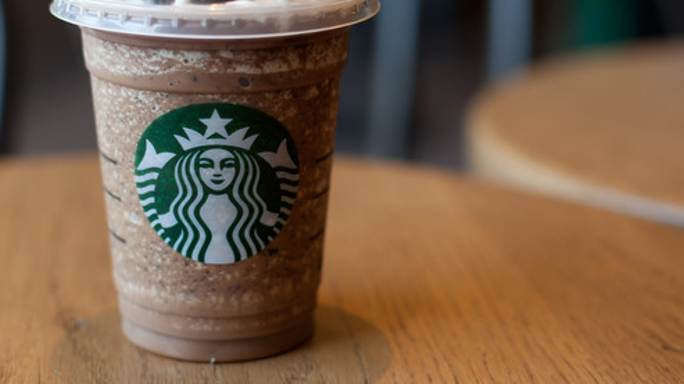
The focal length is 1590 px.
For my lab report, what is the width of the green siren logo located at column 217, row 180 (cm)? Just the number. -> 5.2
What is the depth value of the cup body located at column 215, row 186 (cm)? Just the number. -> 49.7
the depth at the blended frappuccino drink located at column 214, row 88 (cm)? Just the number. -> 48.5
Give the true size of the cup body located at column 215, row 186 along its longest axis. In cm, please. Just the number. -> 10.1
